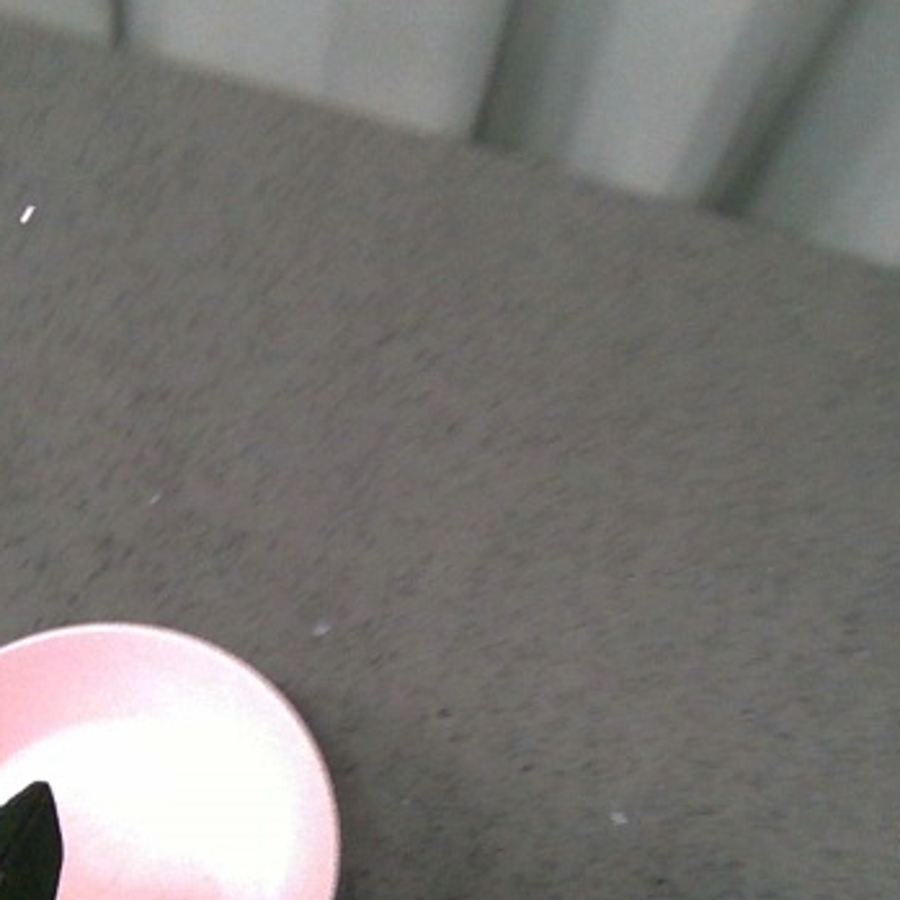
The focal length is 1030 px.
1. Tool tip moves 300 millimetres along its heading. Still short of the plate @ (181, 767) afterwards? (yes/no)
No
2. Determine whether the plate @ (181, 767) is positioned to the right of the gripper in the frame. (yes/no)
No
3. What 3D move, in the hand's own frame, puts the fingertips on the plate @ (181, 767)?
Left 68 millimetres, then down 133 millimetres, then forward 162 millimetres
